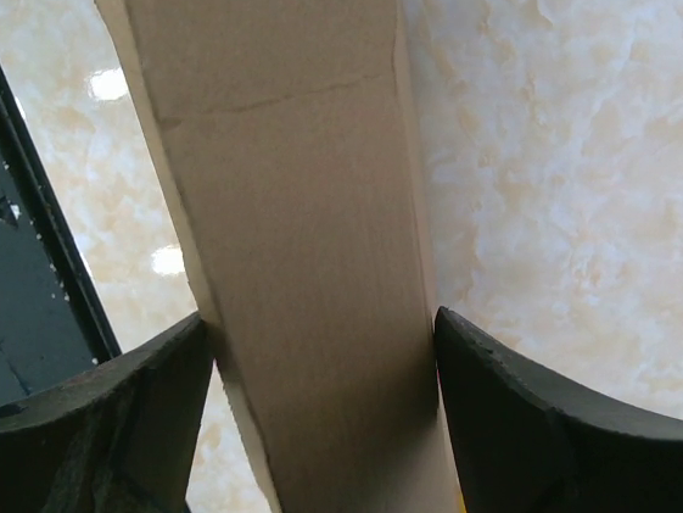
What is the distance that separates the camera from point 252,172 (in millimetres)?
106

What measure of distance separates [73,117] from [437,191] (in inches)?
8.93

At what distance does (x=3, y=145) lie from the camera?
28.9 centimetres

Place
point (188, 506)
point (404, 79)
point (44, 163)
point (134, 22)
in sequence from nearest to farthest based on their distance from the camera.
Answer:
point (134, 22) < point (404, 79) < point (44, 163) < point (188, 506)

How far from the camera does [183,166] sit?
0.100 m

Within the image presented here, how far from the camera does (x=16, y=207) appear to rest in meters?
0.303

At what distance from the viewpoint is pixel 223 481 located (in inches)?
15.67

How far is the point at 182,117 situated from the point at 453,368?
0.301 feet

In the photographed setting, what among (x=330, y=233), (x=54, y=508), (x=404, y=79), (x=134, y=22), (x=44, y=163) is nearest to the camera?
(x=54, y=508)

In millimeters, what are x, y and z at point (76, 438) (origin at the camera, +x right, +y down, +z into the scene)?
(-38, 26, 67)

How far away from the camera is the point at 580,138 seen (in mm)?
289

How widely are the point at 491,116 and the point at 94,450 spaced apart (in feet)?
0.892

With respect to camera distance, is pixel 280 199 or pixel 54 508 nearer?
pixel 54 508

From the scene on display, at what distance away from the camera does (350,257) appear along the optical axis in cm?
11.8

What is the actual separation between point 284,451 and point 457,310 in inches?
9.20

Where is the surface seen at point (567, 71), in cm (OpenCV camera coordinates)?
(13.1, -10.7, 27.4)

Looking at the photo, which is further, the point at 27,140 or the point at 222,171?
the point at 27,140

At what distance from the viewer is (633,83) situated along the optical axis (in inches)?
10.90

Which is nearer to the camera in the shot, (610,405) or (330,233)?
(610,405)

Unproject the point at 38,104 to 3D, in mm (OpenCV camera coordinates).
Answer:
(-181, -91, 280)

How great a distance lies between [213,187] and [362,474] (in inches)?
3.57

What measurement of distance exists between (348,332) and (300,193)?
0.038 metres

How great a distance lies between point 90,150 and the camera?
29.1cm
